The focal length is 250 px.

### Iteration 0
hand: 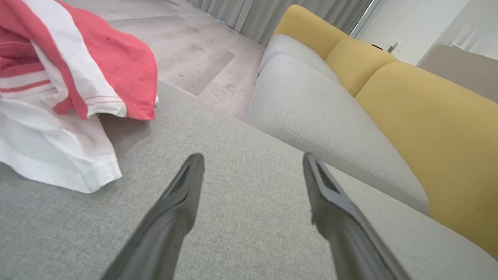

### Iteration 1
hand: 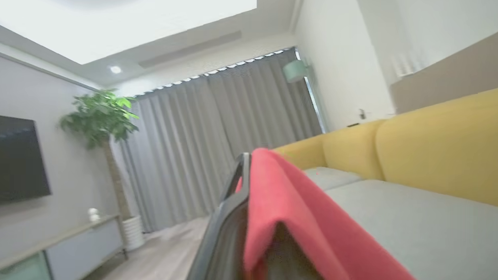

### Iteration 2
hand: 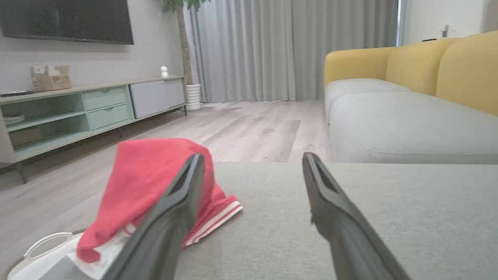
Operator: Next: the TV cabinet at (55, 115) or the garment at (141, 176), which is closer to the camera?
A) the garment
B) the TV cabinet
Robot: A
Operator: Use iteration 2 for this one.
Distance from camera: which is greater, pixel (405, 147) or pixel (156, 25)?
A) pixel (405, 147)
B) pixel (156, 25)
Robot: B
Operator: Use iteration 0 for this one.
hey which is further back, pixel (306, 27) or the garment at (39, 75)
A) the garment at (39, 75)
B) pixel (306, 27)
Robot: B
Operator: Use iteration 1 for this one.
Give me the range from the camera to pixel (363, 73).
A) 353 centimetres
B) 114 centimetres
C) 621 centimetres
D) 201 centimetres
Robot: D
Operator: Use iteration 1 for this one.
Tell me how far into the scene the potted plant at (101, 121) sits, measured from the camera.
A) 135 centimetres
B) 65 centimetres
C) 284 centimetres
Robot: C
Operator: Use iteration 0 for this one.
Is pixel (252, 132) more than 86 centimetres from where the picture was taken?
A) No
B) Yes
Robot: A
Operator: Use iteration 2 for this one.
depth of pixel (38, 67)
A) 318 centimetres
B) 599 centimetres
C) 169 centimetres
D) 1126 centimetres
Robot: C
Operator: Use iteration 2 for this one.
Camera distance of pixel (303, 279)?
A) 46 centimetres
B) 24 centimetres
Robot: B
